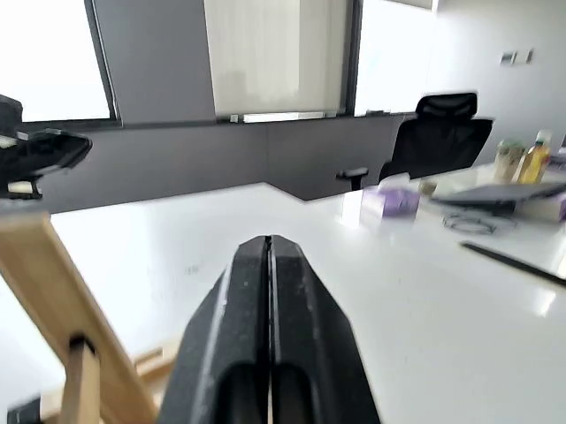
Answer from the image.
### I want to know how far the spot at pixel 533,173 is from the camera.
75.8cm

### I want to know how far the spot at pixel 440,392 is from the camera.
25.9cm

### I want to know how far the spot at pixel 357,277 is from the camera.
40.6cm

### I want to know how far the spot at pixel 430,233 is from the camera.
52.0cm

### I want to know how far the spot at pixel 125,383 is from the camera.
15.2cm

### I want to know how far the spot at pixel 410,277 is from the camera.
40.5cm

